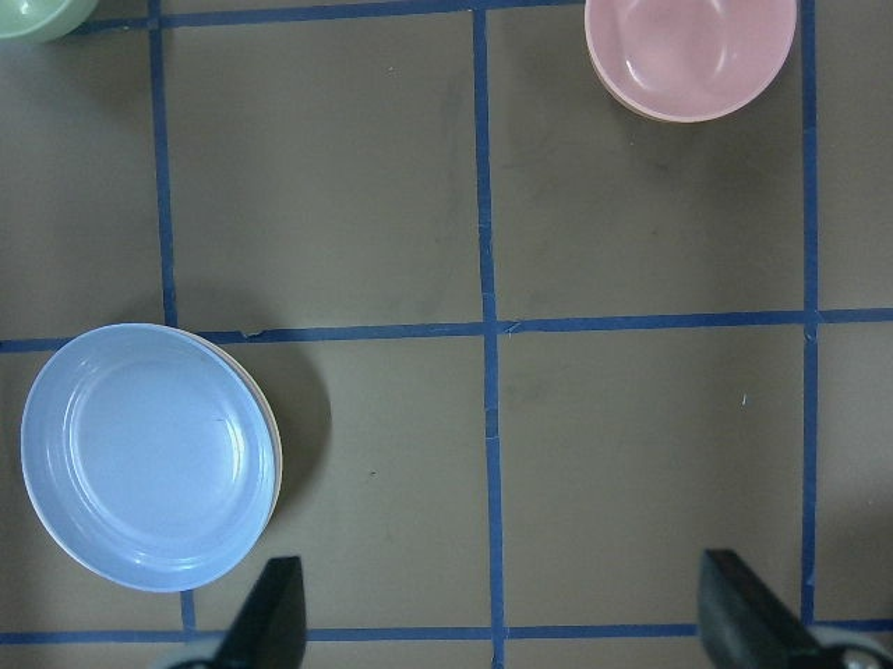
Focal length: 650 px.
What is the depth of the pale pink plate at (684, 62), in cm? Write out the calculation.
True size ~ 12.6 cm
Edge pixels: (593, 61), (783, 61)
Size in the image = 783 - 593 = 190 px
Depth = focal length * true size / size in the image = 650 * 12.6 / 190 = 43.1 cm
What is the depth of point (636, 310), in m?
0.49
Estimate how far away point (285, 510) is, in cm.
51.1
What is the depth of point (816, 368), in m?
0.48
